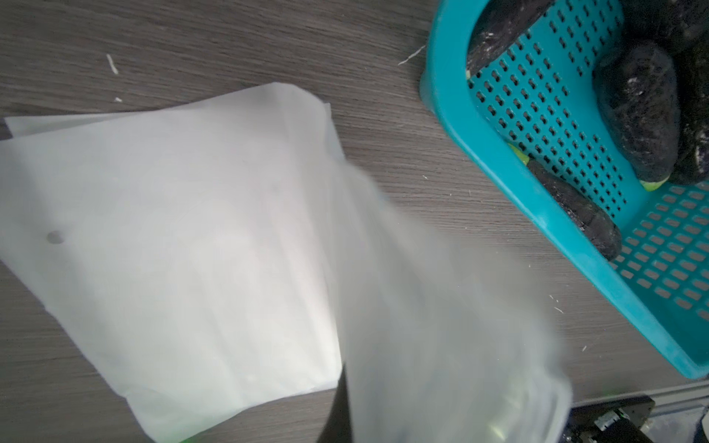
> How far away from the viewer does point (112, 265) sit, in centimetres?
About 16.9 cm.
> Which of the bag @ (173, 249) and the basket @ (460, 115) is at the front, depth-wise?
That would be the basket.
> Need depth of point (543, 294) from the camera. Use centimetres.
That's 28.5 cm.
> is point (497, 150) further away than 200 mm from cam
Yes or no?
No.
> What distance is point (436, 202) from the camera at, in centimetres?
Maybe 21.6 cm.
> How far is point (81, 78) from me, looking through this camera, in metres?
Approximately 0.139 m.
